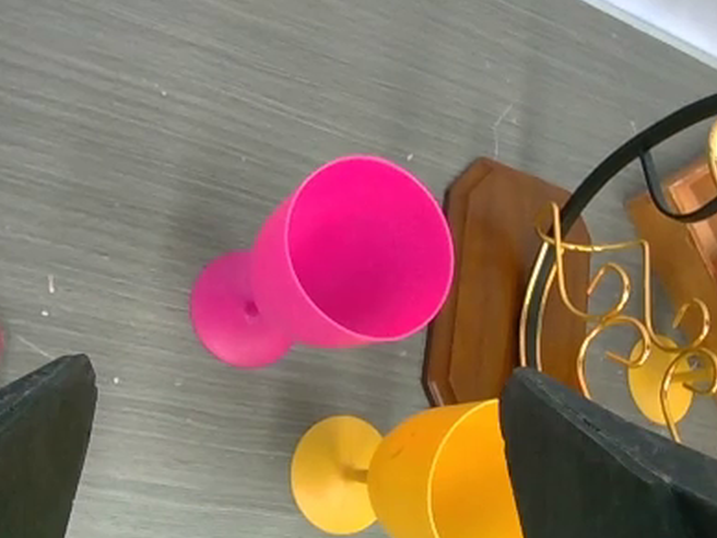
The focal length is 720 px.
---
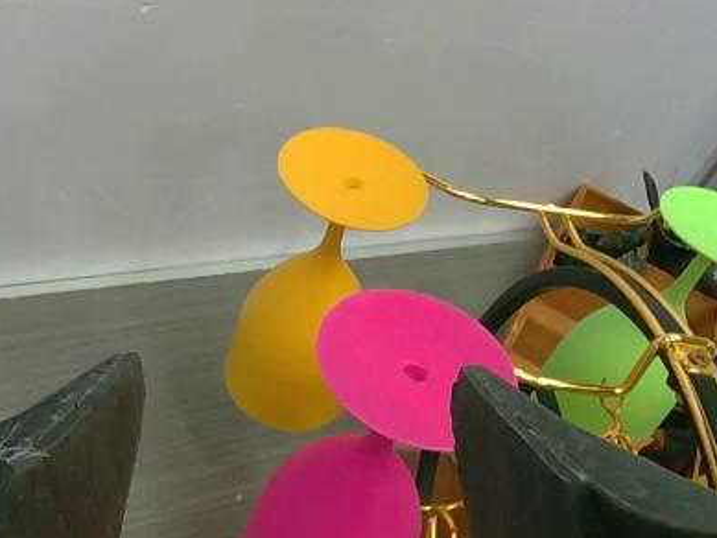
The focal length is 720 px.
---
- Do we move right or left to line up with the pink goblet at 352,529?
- Right.
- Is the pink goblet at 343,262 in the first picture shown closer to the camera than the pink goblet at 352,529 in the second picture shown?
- No.
